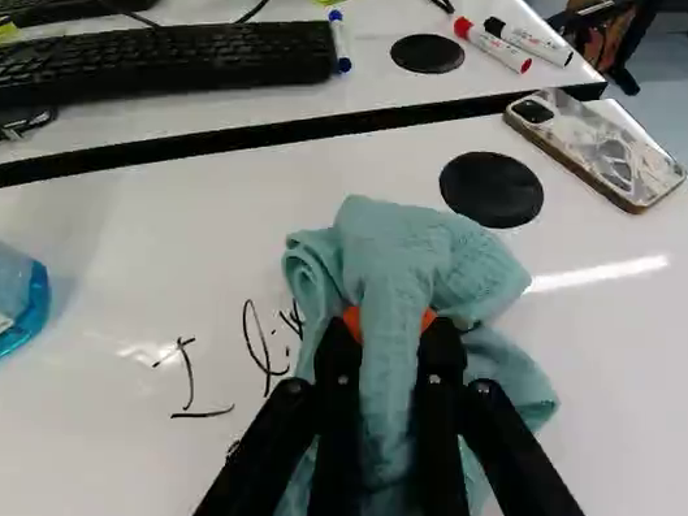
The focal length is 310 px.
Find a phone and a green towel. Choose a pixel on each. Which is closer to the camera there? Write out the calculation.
Phone: at (595, 147), depth: about 28.6 cm
Green towel: at (409, 258), depth: about 14.9 cm
Depths: 14.9 < 28.6
Closer to the camera: green towel
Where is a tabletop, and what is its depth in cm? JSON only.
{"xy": [77, 478], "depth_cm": 15.8}
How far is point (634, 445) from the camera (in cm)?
17.3
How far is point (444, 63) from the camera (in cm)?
36.5
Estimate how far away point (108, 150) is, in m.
0.283
